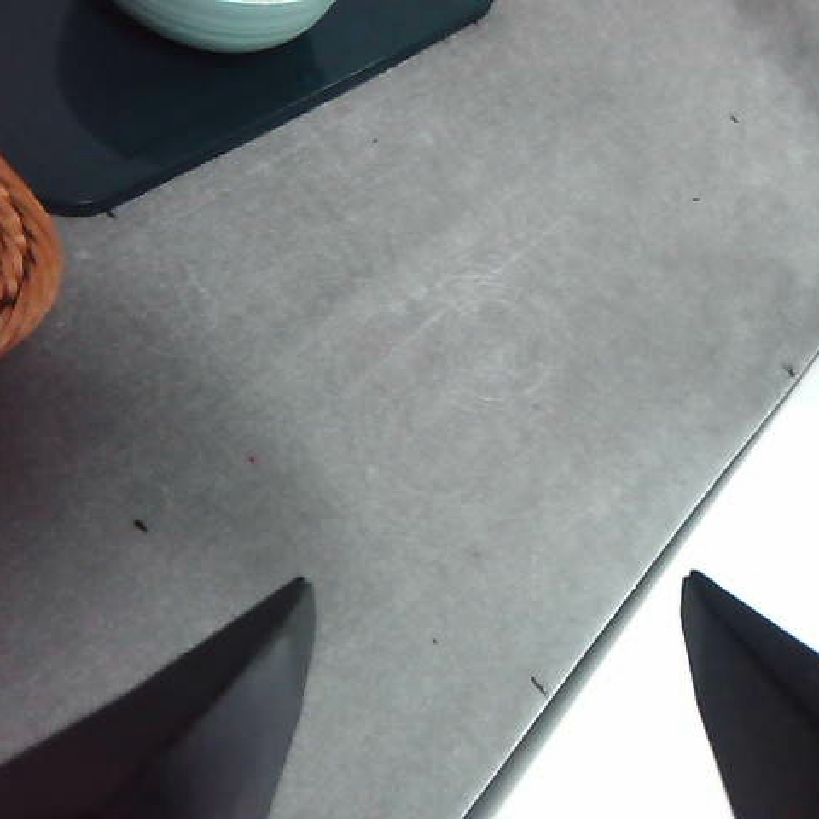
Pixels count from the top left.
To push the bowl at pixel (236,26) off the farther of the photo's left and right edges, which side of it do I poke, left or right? left
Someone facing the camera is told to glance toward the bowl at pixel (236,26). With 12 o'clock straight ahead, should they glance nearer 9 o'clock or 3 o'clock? 3 o'clock
